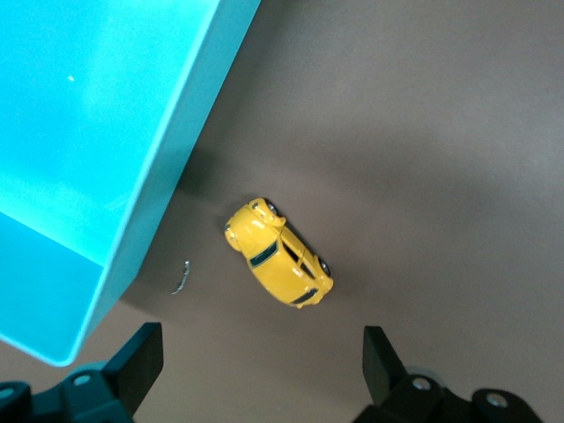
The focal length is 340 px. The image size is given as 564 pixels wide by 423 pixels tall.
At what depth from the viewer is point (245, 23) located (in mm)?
223

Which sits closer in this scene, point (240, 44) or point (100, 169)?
point (240, 44)

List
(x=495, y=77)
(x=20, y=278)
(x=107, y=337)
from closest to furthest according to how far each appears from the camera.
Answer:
(x=495, y=77) < (x=20, y=278) < (x=107, y=337)

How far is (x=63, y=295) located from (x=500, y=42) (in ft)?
1.265

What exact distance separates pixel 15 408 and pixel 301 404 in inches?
12.93

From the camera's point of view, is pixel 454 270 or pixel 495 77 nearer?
pixel 495 77

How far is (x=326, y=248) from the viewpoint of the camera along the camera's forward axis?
300 mm

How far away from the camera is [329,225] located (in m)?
0.292

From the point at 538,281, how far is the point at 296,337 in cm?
22.0

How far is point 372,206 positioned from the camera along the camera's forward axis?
0.922 ft

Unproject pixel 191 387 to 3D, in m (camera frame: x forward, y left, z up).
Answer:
(0.379, 0.104, -0.192)

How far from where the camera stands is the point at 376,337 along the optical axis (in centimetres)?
13.6

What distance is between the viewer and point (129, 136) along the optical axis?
0.283 meters

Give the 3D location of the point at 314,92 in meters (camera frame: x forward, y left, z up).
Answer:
(0.254, -0.022, 0.091)

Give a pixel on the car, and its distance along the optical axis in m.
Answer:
(279,263), 0.271 m

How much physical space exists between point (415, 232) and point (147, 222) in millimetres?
215

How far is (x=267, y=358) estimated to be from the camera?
351 millimetres

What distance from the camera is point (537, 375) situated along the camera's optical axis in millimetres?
322
